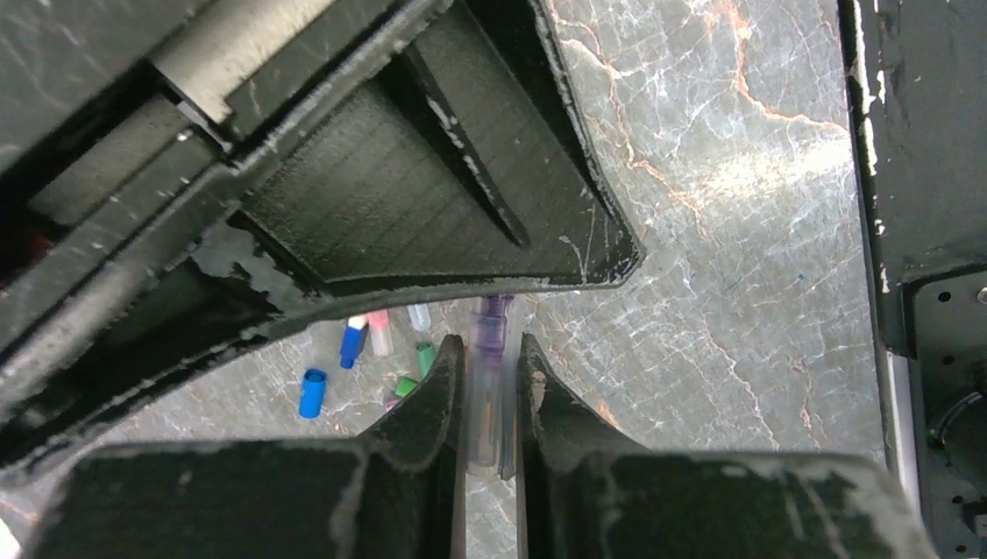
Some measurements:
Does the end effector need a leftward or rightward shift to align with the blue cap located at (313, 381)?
left
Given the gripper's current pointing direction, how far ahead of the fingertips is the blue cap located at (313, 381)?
3 inches
